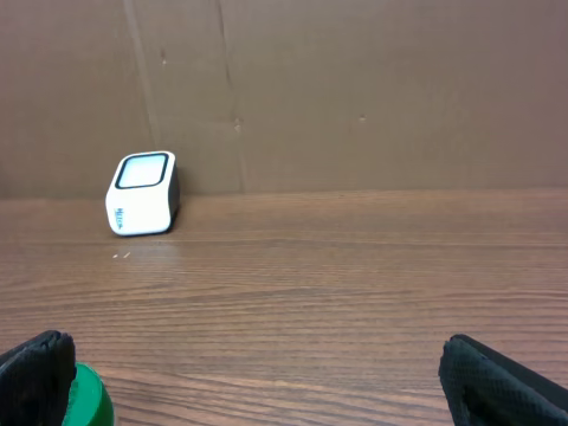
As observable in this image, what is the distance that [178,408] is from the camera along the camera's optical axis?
11.30 inches

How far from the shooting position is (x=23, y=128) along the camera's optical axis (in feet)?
2.182

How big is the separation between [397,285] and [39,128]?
65.4 centimetres

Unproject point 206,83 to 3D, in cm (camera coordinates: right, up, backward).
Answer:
(-12.0, 19.9, -58.1)

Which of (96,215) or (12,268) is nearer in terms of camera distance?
(12,268)

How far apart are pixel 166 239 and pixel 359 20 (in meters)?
0.395

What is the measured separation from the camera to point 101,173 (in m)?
0.683

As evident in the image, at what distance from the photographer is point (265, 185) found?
643 millimetres

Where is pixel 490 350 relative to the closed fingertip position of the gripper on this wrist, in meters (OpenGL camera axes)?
(0.050, 0.005, 0.011)

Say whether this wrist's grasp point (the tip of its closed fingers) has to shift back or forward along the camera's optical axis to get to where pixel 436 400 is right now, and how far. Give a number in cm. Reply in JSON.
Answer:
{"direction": "forward", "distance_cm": 18.9}

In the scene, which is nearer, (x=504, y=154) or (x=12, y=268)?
(x=12, y=268)

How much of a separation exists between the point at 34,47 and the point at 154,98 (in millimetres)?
215

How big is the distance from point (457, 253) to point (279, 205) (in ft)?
0.851

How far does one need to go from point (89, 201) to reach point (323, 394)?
0.567m

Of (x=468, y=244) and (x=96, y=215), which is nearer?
(x=468, y=244)

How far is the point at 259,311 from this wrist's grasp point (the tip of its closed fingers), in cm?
29.4

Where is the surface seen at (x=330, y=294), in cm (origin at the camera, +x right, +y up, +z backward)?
(4.7, -8.3, -39.7)

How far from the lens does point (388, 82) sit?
545 mm

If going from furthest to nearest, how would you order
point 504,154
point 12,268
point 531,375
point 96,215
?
1. point 96,215
2. point 504,154
3. point 12,268
4. point 531,375

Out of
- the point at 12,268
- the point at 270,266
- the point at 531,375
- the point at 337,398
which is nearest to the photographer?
the point at 531,375

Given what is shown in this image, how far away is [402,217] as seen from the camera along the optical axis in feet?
1.744

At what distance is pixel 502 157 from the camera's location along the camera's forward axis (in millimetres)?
569

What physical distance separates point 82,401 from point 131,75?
1.720ft

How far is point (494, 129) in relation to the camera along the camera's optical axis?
55.3 centimetres

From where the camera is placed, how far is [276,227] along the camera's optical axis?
534 millimetres

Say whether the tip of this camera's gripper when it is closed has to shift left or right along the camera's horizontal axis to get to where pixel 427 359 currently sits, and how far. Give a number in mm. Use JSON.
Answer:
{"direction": "right", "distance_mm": 122}

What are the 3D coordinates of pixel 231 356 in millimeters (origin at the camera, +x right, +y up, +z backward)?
(-46, -125, -331)
